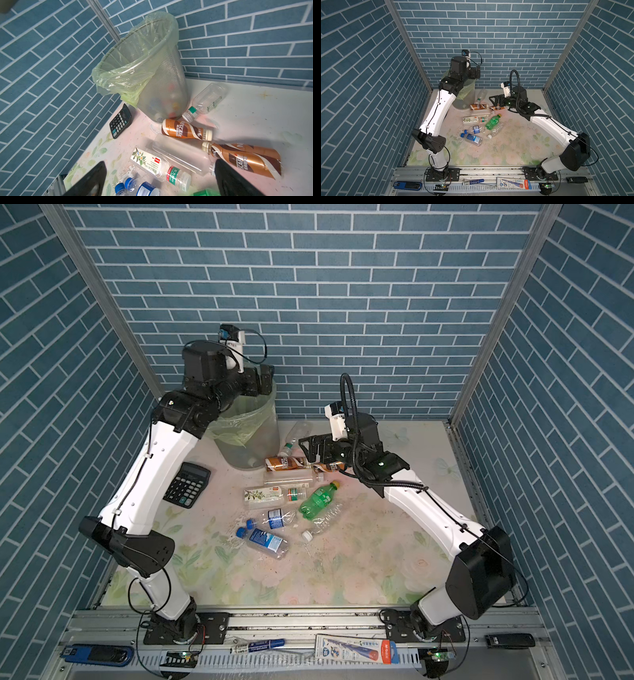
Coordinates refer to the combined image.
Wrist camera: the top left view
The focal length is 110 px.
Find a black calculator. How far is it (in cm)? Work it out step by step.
Pixel: (120, 121)
Endpoints: (112, 135), (129, 110)
Apparent size = √((129 - 112)² + (135 - 110)²) = 30 px
Real size ≈ 14.5 cm
Depth = focal length · real size / apparent size = 110 · 14.5 / 30 = 53.2 cm
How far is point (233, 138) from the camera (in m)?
0.337
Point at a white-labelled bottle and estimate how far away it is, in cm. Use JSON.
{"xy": [152, 161], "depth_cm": 34.4}
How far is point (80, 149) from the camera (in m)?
0.633
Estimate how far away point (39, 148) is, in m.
0.504
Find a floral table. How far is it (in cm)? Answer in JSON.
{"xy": [253, 115], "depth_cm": 34.9}
